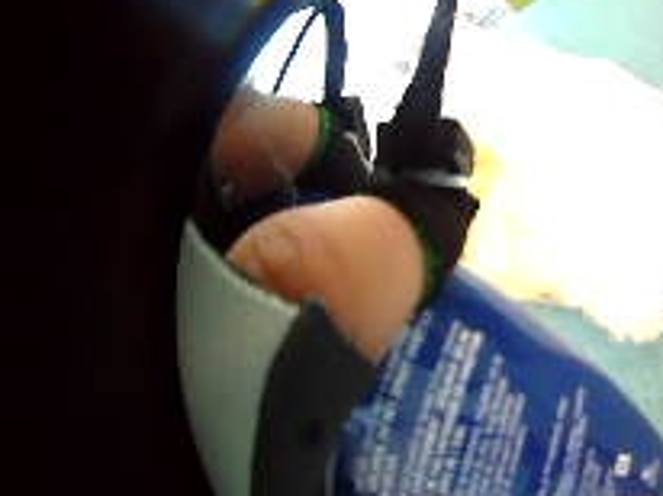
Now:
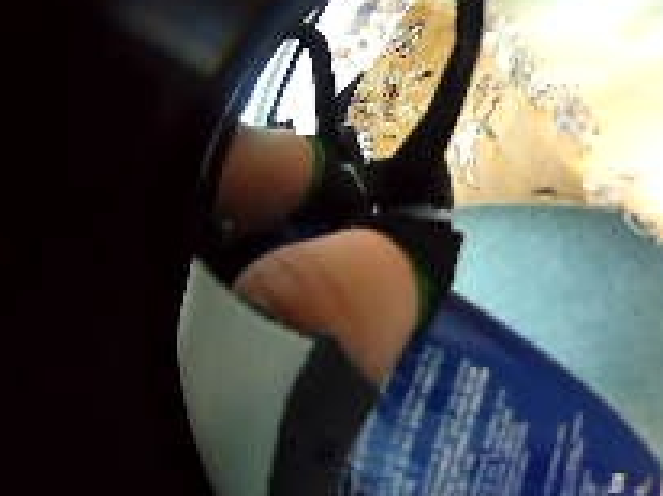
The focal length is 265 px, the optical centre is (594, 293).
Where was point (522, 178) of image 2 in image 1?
[528, 287]
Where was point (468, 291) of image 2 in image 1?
hidden
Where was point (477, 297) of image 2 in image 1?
hidden
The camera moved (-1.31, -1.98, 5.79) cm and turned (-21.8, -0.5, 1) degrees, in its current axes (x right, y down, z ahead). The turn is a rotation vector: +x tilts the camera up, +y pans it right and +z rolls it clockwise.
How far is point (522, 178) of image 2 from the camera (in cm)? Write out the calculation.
In image 1: (528, 287)
Lens distortion: too large to triangulate
Depth ~ 8.5 cm
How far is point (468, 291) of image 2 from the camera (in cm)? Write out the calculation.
In image 1: hidden, so can't triangulate
Depth ~ 18.6 cm
